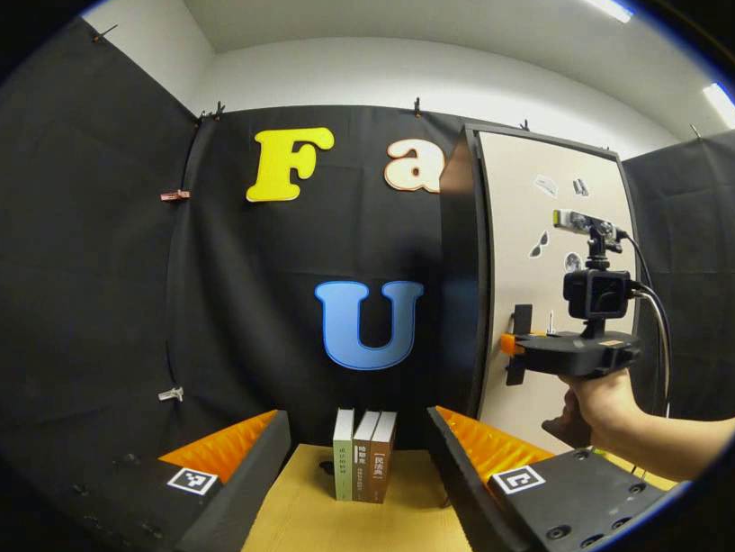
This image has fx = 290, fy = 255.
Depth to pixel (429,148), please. 0.901 meters
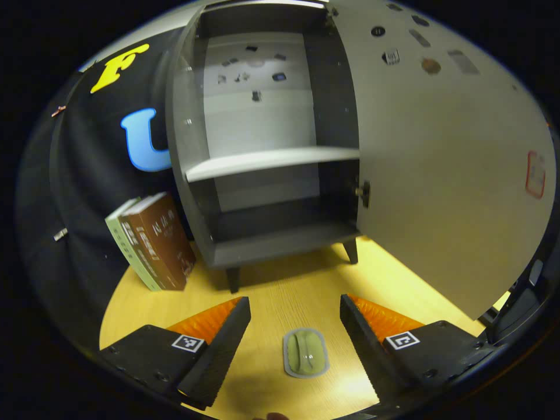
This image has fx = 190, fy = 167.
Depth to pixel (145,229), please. 0.343 meters
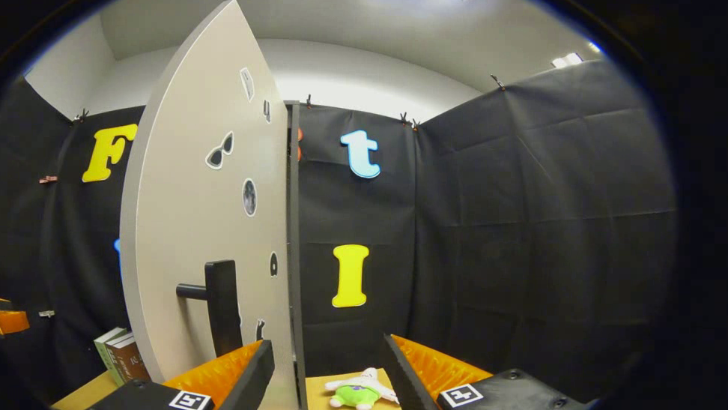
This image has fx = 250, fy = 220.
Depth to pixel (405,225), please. 1.072 meters
